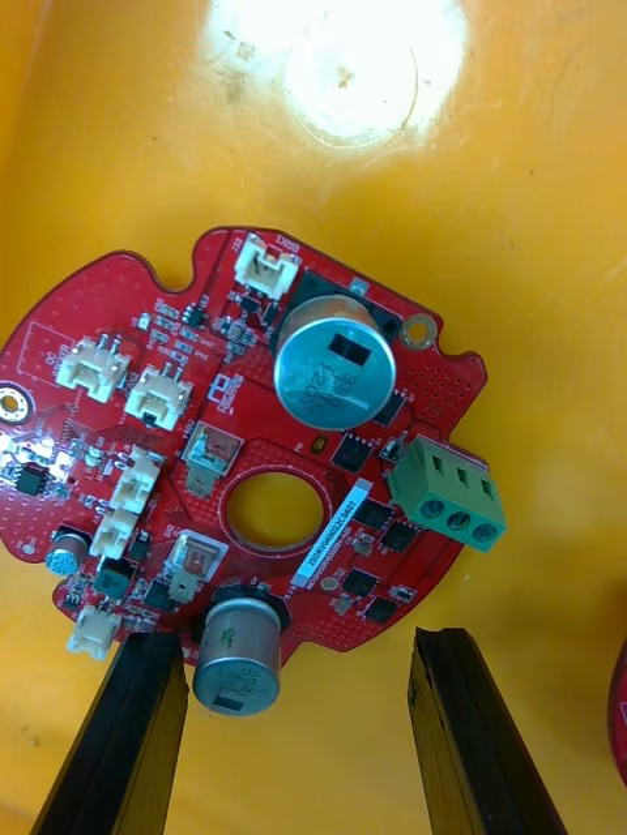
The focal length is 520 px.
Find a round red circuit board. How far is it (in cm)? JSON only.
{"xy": [250, 444], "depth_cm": 9.1}
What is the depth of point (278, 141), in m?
0.08
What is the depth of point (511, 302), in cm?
8.6
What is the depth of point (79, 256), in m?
0.09
